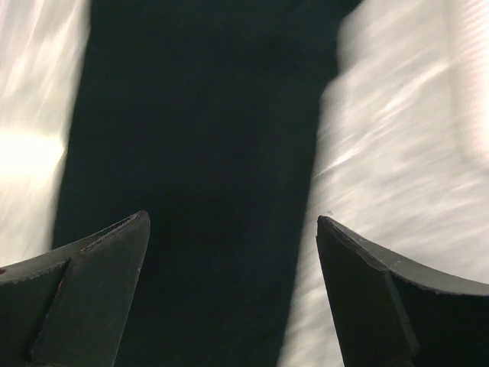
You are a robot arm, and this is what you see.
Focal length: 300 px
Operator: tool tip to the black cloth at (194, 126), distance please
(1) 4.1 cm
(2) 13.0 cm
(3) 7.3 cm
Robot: 2
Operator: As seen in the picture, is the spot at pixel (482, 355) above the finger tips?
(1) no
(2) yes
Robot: 1
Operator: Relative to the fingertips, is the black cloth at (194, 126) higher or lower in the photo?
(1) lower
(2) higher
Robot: 2
